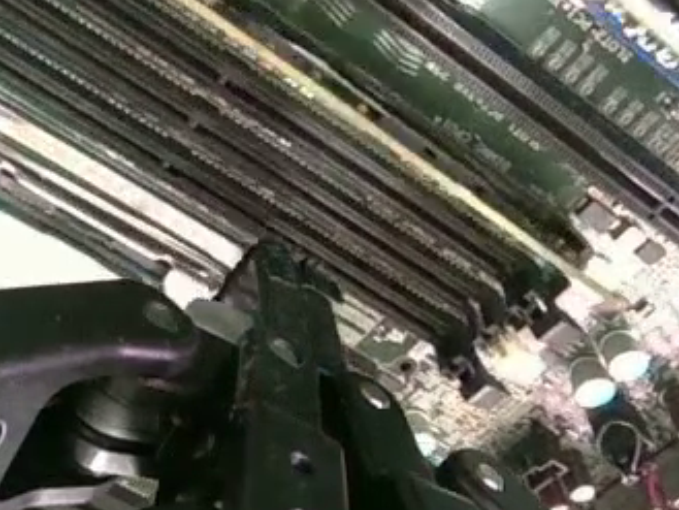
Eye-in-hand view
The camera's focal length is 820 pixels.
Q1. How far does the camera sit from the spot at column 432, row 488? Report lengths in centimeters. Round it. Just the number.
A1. 10

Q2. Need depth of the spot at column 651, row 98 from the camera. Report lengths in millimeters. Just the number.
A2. 159

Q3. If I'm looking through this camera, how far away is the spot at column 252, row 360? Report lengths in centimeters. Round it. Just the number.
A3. 11

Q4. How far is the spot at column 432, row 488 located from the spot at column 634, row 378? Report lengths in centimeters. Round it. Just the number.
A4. 11

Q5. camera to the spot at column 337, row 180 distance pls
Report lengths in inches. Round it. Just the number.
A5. 6

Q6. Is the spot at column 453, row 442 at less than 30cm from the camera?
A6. Yes

